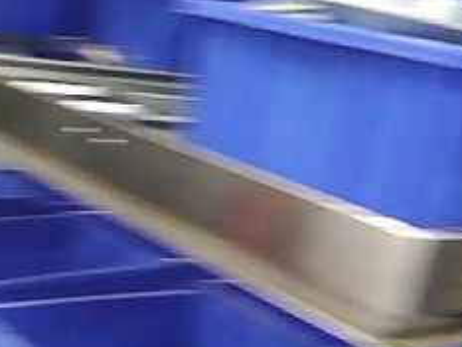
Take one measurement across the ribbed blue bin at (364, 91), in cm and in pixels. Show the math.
Real size ≈ 14.4 cm
Opposite edges: (347, 197), (374, 32)
Apparent size = √((374 - 347)² + (197 - 32)²) = 167 px
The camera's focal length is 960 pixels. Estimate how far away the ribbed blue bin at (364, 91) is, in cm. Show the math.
Distance from the camera = focal length × real size / apparent size = 960 × 14.4 / 167 = 82.8 cm
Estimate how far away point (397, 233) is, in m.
0.792
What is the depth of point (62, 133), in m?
1.162
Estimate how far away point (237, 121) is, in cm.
93.9
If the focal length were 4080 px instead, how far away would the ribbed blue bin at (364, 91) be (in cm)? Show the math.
Distance from the camera = focal length × real size / apparent size = 4080 × 14.4 / 167 = 351.8 cm
